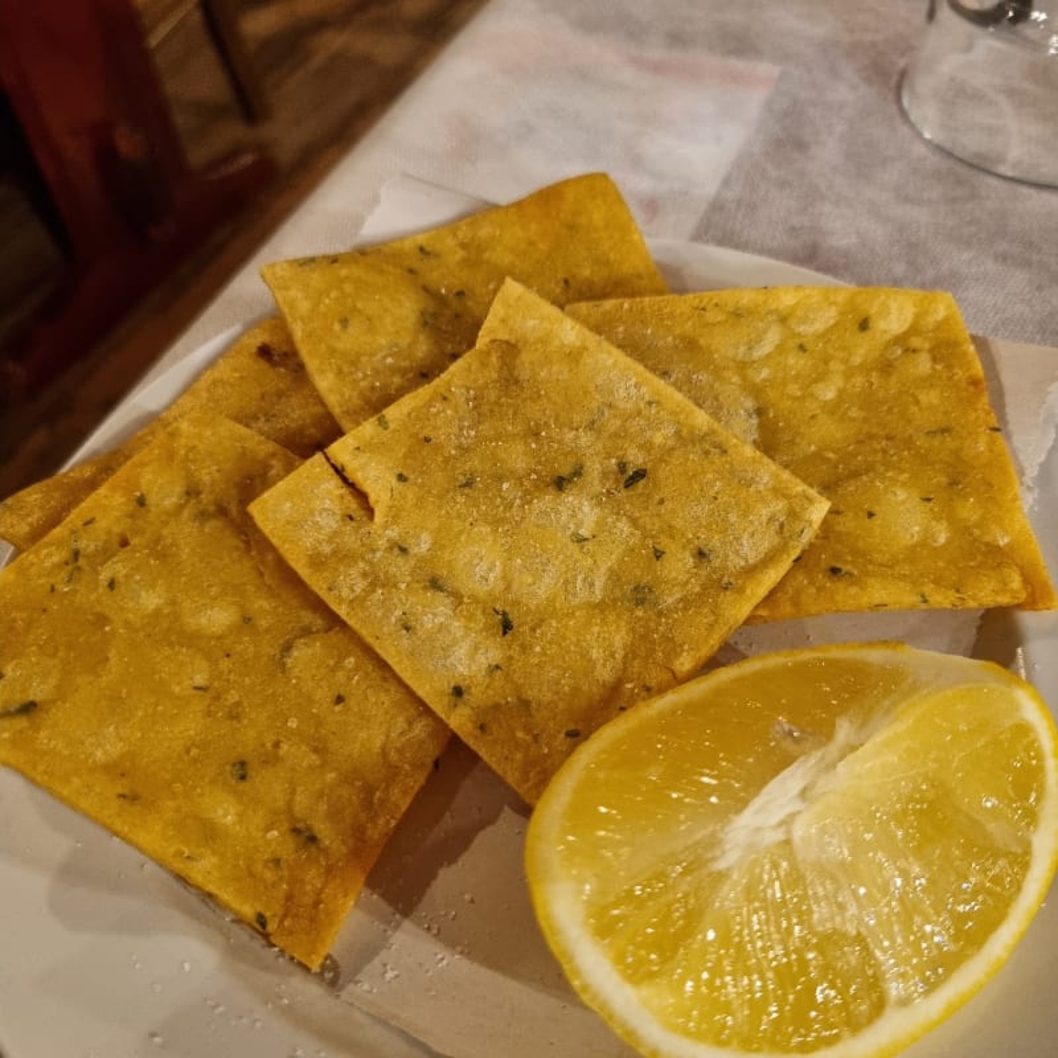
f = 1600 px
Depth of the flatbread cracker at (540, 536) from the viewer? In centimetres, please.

21.5 centimetres.

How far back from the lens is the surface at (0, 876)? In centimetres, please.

20.3 centimetres.

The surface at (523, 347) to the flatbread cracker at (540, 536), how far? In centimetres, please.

3.0 centimetres.

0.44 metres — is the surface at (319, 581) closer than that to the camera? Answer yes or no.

Yes.

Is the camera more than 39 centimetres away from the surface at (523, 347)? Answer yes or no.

No.

